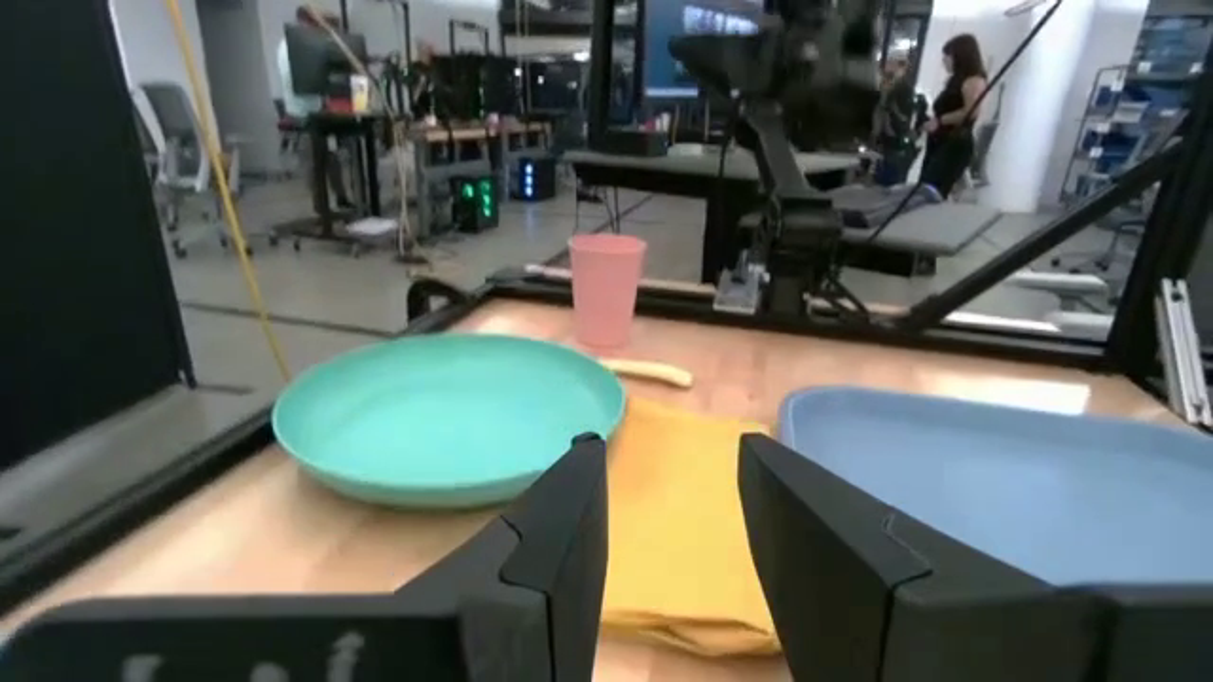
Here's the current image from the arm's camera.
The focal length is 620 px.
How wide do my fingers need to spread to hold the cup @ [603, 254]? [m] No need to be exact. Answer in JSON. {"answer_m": 0.06}
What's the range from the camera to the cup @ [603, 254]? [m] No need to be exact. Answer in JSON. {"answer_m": 0.61}
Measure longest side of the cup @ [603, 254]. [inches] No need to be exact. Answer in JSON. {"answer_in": 5}
